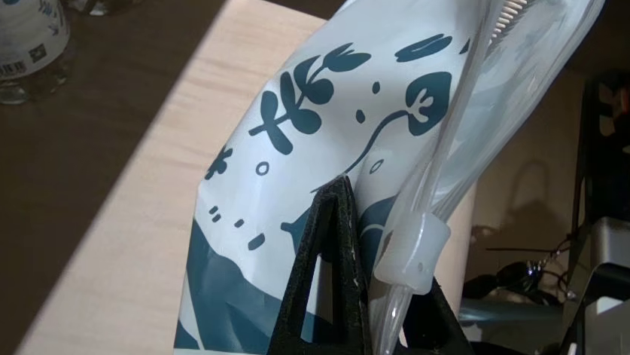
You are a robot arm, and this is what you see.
Question: Is it the surface at (x=585, y=316) or the surface at (x=94, y=188) that's closer to the camera?
[A] the surface at (x=585, y=316) [B] the surface at (x=94, y=188)
Answer: B

Question: In three-dimensional space, how far apart are the surface at (x=58, y=253) and the surface at (x=520, y=341)?
[A] 0.761 m [B] 0.449 m
Answer: A

Question: Tell me: the surface at (x=520, y=341) or the surface at (x=589, y=255), which is nearer the camera?
[A] the surface at (x=520, y=341) [B] the surface at (x=589, y=255)
Answer: B

Question: The surface at (x=585, y=341): less than 0.6 m from camera?
[A] Yes [B] No
Answer: A

Question: Report the point-to-point distance between the surface at (x=589, y=255) and the surface at (x=585, y=316).
[A] 0.094 m [B] 0.236 m [C] 0.148 m [D] 0.059 m
Answer: D

